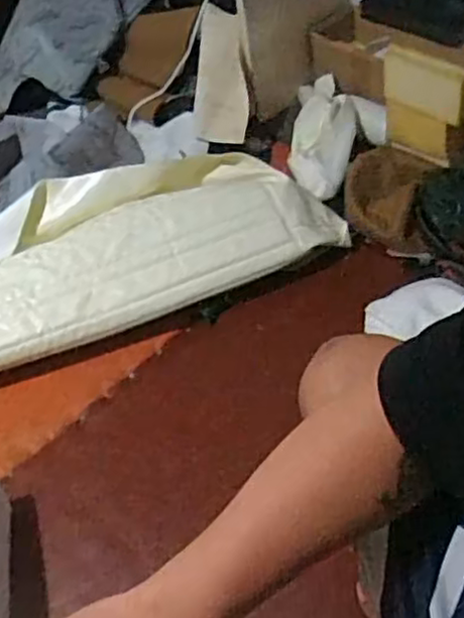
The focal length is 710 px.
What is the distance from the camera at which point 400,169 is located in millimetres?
1187

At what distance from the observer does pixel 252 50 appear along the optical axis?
1.440 metres

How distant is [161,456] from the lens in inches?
39.13

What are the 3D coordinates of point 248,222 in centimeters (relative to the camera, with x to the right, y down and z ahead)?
(2.7, -14.0, 113.2)

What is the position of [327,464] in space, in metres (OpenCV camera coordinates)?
(0.061, 0.099, 0.455)

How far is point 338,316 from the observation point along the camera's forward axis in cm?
111.6

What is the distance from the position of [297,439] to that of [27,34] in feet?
4.357

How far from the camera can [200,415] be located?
1029mm

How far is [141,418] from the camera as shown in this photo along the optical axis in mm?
1026

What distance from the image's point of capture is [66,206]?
3.954 ft

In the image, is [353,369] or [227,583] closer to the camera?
[227,583]

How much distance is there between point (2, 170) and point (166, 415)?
0.640 m

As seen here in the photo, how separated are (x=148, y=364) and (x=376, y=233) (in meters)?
0.435

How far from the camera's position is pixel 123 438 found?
1005mm

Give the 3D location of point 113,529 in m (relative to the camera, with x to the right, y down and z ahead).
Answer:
(-0.150, 0.281, 0.926)

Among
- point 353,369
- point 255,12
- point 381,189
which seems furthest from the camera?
point 255,12

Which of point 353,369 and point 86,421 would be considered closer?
point 353,369

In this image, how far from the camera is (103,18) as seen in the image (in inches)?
57.80

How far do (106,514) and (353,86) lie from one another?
0.984 metres

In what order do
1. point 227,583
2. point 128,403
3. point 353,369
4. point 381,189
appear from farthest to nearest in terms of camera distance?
point 381,189
point 128,403
point 353,369
point 227,583

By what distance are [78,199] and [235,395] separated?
440 mm

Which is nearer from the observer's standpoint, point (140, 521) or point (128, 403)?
point (140, 521)

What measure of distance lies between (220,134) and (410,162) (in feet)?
1.288
